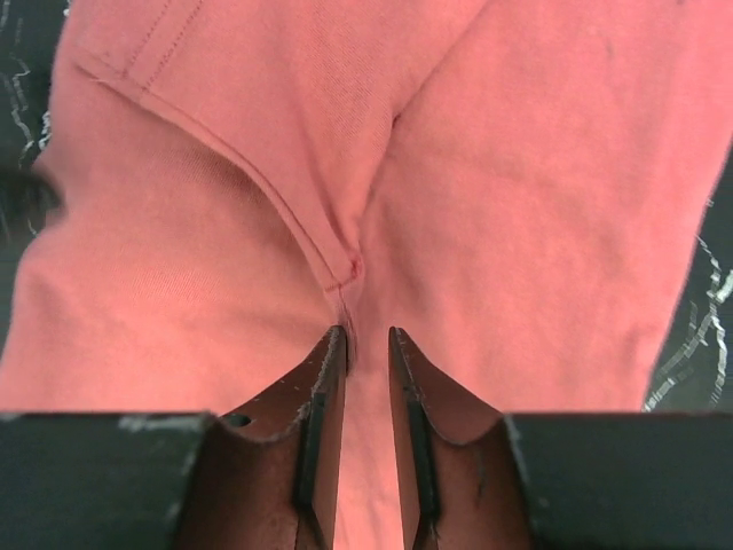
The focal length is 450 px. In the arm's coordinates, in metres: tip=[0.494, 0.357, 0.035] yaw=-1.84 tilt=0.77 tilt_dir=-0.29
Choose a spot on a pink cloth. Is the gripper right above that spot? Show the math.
Pink cloth: pixel (482, 177)
Going straight down, the gripper lands at: (365, 332)
Offset right in the image ≈ 0.039 m
Offset up in the image ≈ 0.053 m
Image right, in the arm's axes = (cos(yaw), sin(yaw)) = (cos(-1.84), sin(-1.84)) = (-0.266, -0.964)
Image up, in the arm's axes = (-sin(yaw), cos(yaw)) = (0.964, -0.266)
Move = offset right · image right + offset up · image up = 0.039 · (-0.266, -0.964) + 0.053 · (0.964, -0.266) = (0.041, -0.052) m
Target = tip + move = (0.494, 0.357) + (0.041, -0.052) = (0.535, 0.305) m
Length of the move = √(0.041² + (-0.052)²) = 0.066 m
Lined up (within 0.02 m)? 0.066 ≥ 0.02, so no
